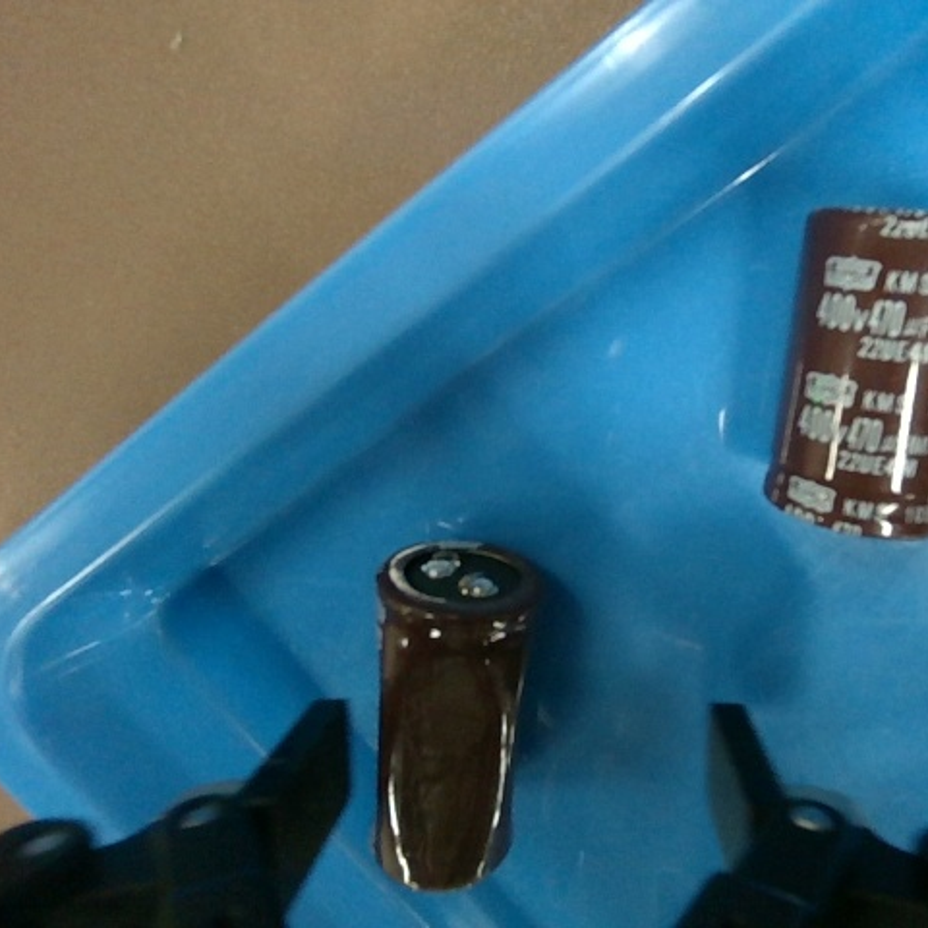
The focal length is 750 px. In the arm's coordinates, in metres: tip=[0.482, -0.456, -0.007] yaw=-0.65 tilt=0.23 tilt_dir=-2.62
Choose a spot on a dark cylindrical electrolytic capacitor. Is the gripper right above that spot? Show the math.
Dark cylindrical electrolytic capacitor: pixel (459, 600)
Going straight down, the gripper lands at: (527, 755)
Gap right in the picture: about -0.006 m
Gap up in the picture: about 0.049 m
Picture right, in the arm's axes = (cos(yaw), sin(yaw)) = (cos(-0.65), sin(-0.65)) = (0.796, -0.605)
Picture up, in the arm's axes = (-sin(yaw), cos(yaw)) = (0.605, 0.796)
Move = gap right * picture right + gap up * picture up = -0.006 * (0.796, -0.605) + 0.049 * (0.605, 0.796) = (0.025, 0.043) m
New position = tip + move = (0.482, -0.456) + (0.025, 0.043) = (0.507, -0.413) m
Distance to move = sqrt(0.025^2 + 0.043^2) = 0.050 m
Lined up (within 0.02 m)? 0.050 >= 0.02, so no
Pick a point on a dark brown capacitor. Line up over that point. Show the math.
Dark brown capacitor: pixel (901, 294)
Going straight down, the gripper lands at: (527, 755)
Gap right in the picture: about 0.059 m
Gap up in the picture: about 0.100 m
Picture right, in the arm's axes = (cos(yaw), sin(yaw)) = (cos(-0.65), sin(-0.65)) = (0.796, -0.605)
Picture up, in the arm's axes = (-sin(yaw), cos(yaw)) = (0.605, 0.796)
Move = gap right * picture right + gap up * picture up = 0.059 * (0.796, -0.605) + 0.100 * (0.605, 0.796) = (0.107, 0.044) m
New position = tip + move = (0.482, -0.456) + (0.107, 0.044) = (0.589, -0.412) m
Distance to move = sqrt(0.107^2 + 0.044^2) = 0.116 m
Lined up already (within 0.02 m)? 0.116 >= 0.02, so no
